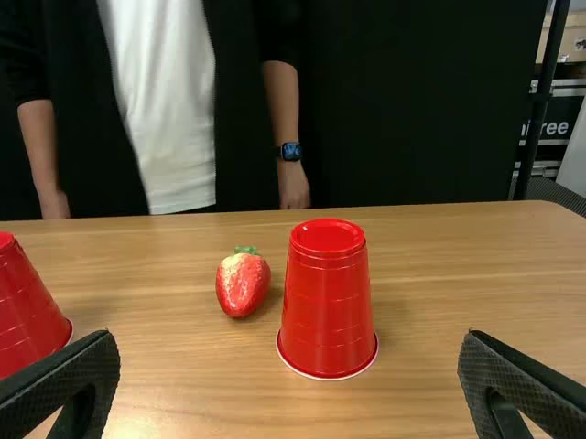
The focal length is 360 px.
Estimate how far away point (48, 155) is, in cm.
67.5
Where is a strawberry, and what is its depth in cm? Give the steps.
Pixel: (243, 283)
Edges: (216, 283), (270, 283)
Size in the image = 270 - 216 = 54 px
Real size ≈ 5.9 cm
Depth = focal length × real size / size in the image = 360 × 5.9 / 54 = 39.3 cm
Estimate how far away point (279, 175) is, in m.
0.695
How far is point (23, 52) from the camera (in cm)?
63.2
